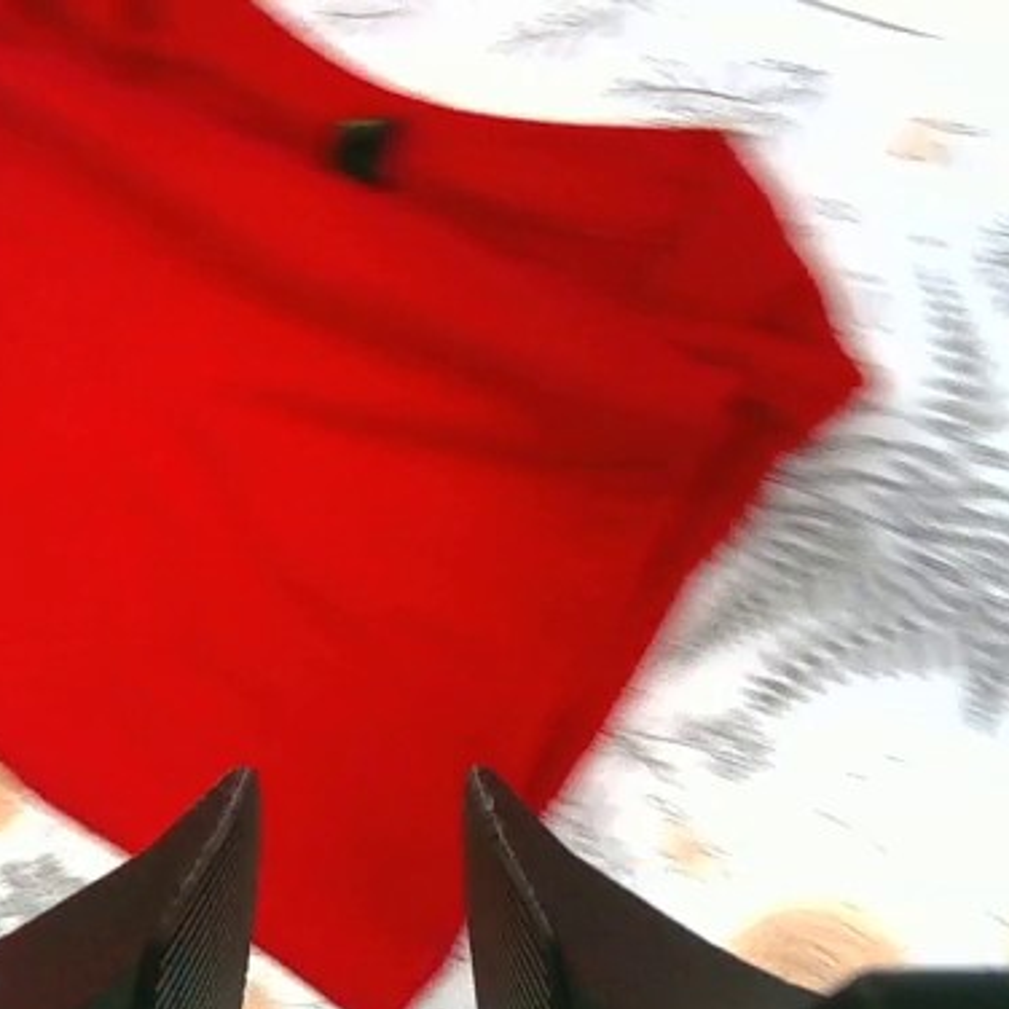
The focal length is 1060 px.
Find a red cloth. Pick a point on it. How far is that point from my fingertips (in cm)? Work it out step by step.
Where the fingertips would meet: at (358, 792), depth ≈ 14.9 cm
Red cloth: at (256, 457), depth ≈ 25.9 cm
Forward = object depth - fingertip depth = 25.9 - 14.9 = 11.0 cm
Right of the fingertips ≈ -2.6 cm
Down from the fingertips ≈ -6.8 cm
Total distance = √(forward² + right² + down²) = √(11.0² + (-2.6)² + (-6.8)²) = 13.2 cm
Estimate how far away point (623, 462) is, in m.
0.225
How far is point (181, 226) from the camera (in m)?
0.252
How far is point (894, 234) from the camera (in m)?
0.214
